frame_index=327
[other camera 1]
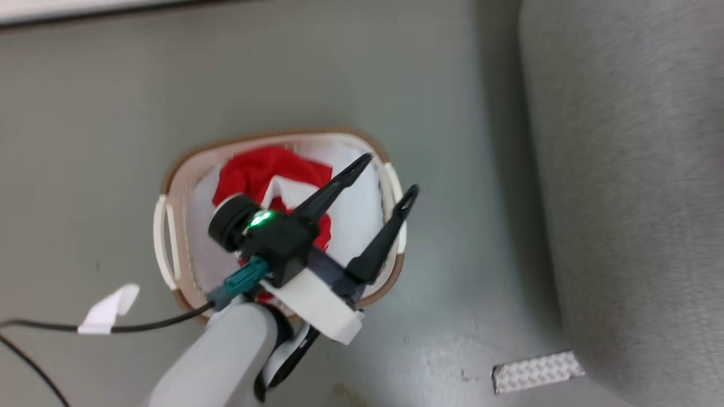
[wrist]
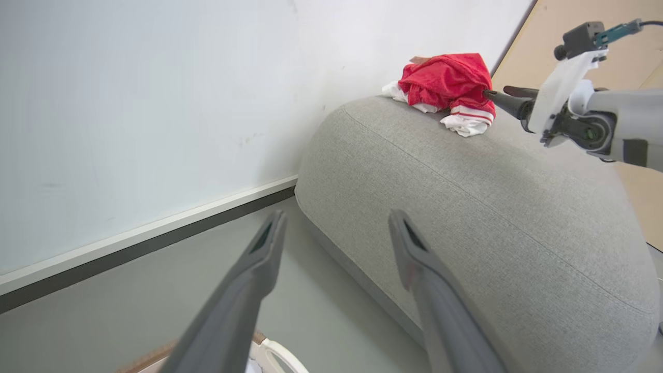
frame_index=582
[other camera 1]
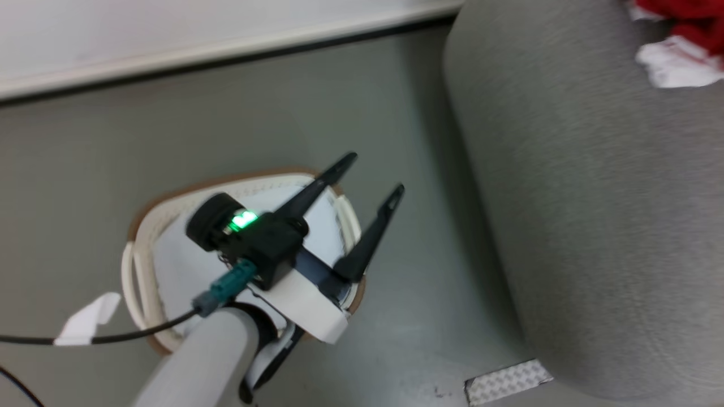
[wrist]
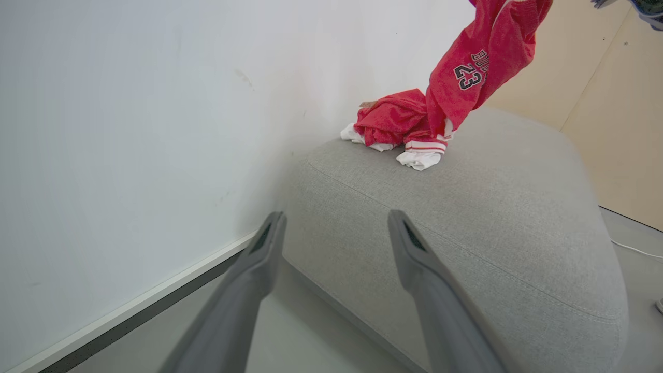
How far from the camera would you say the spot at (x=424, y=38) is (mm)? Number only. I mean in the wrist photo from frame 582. 895
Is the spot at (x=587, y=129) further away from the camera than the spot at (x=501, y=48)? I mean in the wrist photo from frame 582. yep
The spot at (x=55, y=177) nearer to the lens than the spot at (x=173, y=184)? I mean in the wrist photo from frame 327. yep
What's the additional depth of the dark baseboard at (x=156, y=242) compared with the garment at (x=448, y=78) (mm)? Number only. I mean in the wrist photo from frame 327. 82
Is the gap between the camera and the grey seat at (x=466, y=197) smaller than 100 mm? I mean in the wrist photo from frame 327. nope
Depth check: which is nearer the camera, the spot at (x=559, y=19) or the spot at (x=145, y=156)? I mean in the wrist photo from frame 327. spot at (x=145, y=156)
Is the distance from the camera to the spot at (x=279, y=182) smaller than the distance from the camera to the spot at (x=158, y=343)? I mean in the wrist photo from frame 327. nope
